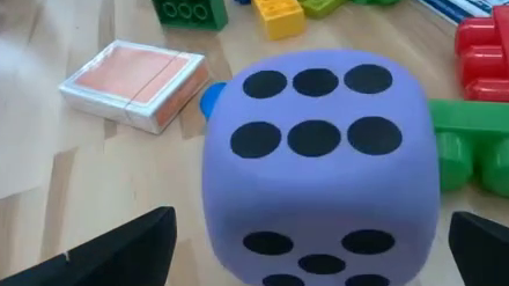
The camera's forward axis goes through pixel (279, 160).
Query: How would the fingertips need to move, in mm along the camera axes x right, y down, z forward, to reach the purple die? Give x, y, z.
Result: (1, -16, -3)
